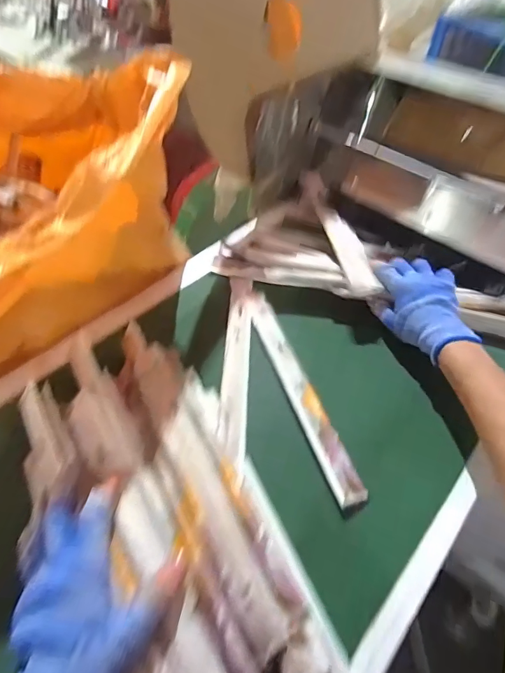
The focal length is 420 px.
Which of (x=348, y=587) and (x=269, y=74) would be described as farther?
(x=269, y=74)

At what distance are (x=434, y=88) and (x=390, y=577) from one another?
61.0 centimetres

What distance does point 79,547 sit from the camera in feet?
1.025

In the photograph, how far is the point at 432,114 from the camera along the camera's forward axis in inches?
23.89

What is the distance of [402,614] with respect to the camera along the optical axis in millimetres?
329

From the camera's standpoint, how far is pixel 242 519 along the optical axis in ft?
1.124

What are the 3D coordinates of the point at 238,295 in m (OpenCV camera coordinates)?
(-0.017, -0.052, 0.529)

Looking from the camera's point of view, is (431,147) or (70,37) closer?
(431,147)

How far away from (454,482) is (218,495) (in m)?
0.214

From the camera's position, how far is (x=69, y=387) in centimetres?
41.6

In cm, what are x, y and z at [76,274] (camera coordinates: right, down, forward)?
(-18.4, -6.6, 45.5)

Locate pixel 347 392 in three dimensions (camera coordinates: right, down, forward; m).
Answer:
(0.144, 0.083, 0.635)

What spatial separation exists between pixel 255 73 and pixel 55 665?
26.43 inches

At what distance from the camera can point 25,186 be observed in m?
0.501

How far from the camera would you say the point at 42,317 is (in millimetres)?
479

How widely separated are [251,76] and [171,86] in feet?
0.863

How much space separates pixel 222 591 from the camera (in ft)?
1.037

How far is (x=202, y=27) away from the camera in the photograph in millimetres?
533

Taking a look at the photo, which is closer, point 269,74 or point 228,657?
point 228,657

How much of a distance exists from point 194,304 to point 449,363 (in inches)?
11.74

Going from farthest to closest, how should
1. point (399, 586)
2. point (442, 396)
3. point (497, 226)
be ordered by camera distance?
point (497, 226) > point (442, 396) > point (399, 586)

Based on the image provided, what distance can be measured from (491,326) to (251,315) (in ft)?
0.954

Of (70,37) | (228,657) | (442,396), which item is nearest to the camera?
(228,657)
